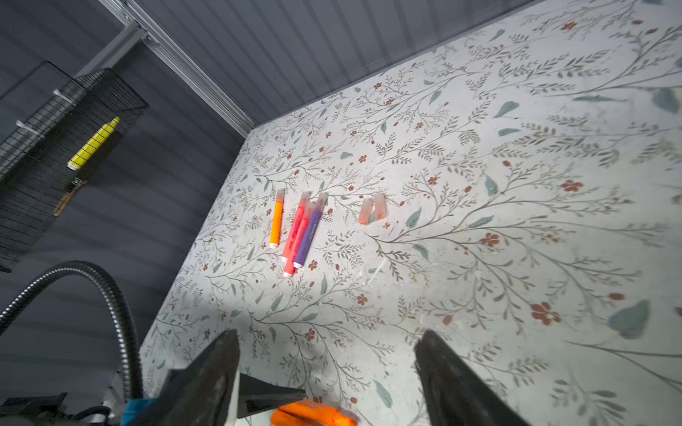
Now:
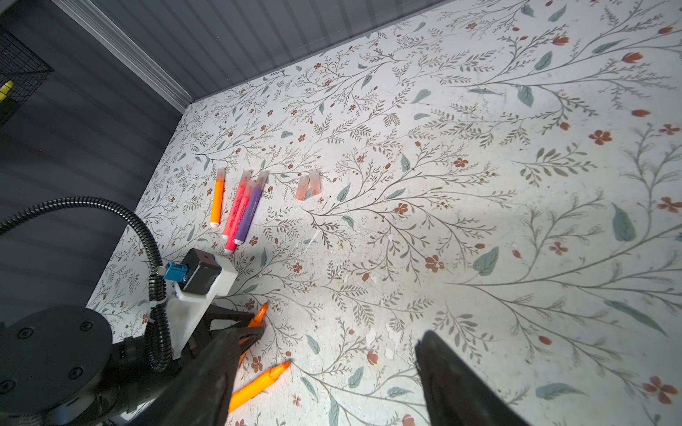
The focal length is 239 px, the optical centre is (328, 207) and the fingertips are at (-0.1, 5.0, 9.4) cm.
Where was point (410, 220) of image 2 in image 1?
[504, 254]
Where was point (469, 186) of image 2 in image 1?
[589, 216]
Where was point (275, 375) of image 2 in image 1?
[340, 422]
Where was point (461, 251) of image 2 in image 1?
[587, 301]
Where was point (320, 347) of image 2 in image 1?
[392, 399]
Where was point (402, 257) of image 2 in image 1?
[497, 300]
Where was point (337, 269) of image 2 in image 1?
[410, 306]
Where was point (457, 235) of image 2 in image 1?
[577, 279]
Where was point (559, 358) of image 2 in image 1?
out of view
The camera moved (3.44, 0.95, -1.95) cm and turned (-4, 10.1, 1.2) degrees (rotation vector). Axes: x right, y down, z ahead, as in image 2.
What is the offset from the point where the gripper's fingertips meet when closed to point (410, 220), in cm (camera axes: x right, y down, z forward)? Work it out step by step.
Match in image 1: (504, 254)
Lens distortion: small
Corrected for the turn = (504, 254) rotated by (4, -10.1, -1.2) degrees = (445, 230)
Disparity in x = 445 - 410 = 35 px
Pixels from centre = 445 - 328 = 117 px
Depth = (focal length * move right - pixels from centre * move ahead) / disparity = (239 * 3.44 - 117 * (-1.95)) / 35 = (822.16 - (-228.15)) / 35 = 1050.31 / 35 = 30.0 cm
Right of the camera = (x - centre x) * depth / focal length = (410 - 328) * 30.0 / 239 = 10.3 cm
Down from the camera = (y - centre y) * depth / focal length = (220 - 207) * 30.0 / 239 = 1.6 cm
Offset = (right, down, depth) - fingertips = (10.3, 1.6, 30.0) - (-0.1, 5.0, 9.4) = (10.4, -3.4, 20.6) cm
Between the fingers? no
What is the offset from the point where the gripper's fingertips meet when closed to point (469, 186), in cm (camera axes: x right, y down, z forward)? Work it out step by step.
Match in image 1: (589, 216)
Lens distortion: small
Corrected for the turn = (589, 216) rotated by (4, -10.1, -1.2) degrees = (511, 195)
Disparity in x = 511 - 469 = 42 px
Pixels from centre = 511 - 328 = 183 px
Depth = (focal length * move right - pixels from centre * move ahead) / disparity = (239 * 3.44 - 183 * (-1.95)) / 42 = (822.16 - (-356.85)) / 42 = 1179.01 / 42 = 28.1 cm
Right of the camera ≈ 16.6 cm
Down from the camera ≈ -2.3 cm
Offset = (right, down, depth) - fingertips = (16.6, -2.3, 28.1) - (-0.1, 5.0, 9.4) = (16.7, -7.3, 18.7) cm
Between the fingers? no
